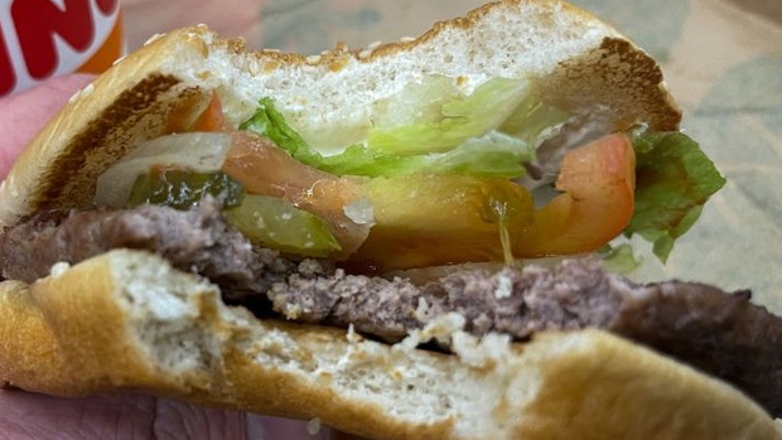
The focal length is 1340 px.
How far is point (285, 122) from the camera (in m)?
0.213
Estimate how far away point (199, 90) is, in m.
0.207
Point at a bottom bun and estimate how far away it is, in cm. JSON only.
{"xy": [396, 388], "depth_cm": 17.9}
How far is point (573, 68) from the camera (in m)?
0.206
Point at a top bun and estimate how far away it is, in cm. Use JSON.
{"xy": [332, 90], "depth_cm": 21.4}
